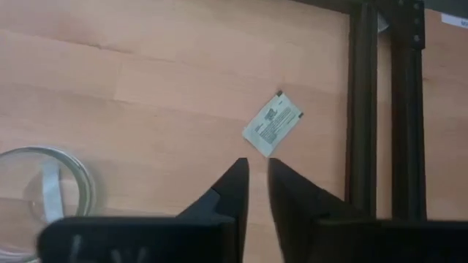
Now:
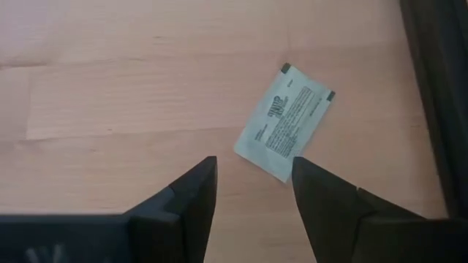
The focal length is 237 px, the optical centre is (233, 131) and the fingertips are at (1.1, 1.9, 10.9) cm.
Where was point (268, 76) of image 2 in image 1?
[268, 95]
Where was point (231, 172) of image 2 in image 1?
[238, 146]
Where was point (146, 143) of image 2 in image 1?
[189, 118]
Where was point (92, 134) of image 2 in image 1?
[156, 105]
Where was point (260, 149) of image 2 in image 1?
[256, 136]
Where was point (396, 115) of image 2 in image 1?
[331, 134]
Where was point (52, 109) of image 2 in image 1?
[133, 83]
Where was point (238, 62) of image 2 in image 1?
[252, 82]
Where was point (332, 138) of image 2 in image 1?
[296, 139]
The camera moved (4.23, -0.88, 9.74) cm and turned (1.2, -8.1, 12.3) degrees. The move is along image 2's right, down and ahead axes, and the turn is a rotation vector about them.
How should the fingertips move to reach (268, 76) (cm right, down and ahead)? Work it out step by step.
In image 1: (268, 95)
Lens distortion: small
With the camera's turn undone = (268, 95) rotated by (-1.2, 8.1, -12.3) degrees = (294, 89)
Parallax in x = 294 - 268 = 26 px
Pixels from centre = 294 - 233 = 61 px
Depth = (focal length * move right - pixels from centre * move ahead) / parallax = (237 * 4.23 - 61 * 9.74) / 26 = (1002.51 - 594.14) / 26 = 408.37 / 26 = 15.7 cm
Right of the camera = (x - centre x) * depth / focal length = (268 - 233) * 15.7 / 237 = 2.3 cm
Down from the camera = (y - centre y) * depth / focal length = (76 - 131) * 15.7 / 237 = -3.6 cm
From the fingertips = (right, down, depth) - fingertips = (2.3, -3.6, 15.7) - (1.1, 1.9, 10.9) = (1.2, -5.5, 4.8) cm
Would the fingertips close on that exact spot? no
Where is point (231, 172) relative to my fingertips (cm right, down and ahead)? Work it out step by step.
In image 1: (238, 146)
Lens distortion: small
With the camera's turn undone = (238, 146) rotated by (-1.2, 8.1, -12.3) degrees = (275, 146)
Parallax in x = 275 - 231 = 44 px
Pixels from centre = 275 - 233 = 42 px
Depth = (focal length * move right - pixels from centre * move ahead) / parallax = (237 * 4.23 - 42 * 9.74) / 44 = (1002.51 - 409.08) / 44 = 593.43 / 44 = 13.5 cm
Right of the camera = (x - centre x) * depth / focal length = (231 - 233) * 13.5 / 237 = -0.1 cm
Down from the camera = (y - centre y) * depth / focal length = (172 - 131) * 13.5 / 237 = 2.3 cm
From the fingertips = (right, down, depth) - fingertips = (-0.1, 2.3, 13.5) - (1.1, 1.9, 10.9) = (-1.2, 0.4, 2.6) cm
Would the fingertips close on that exact spot? no
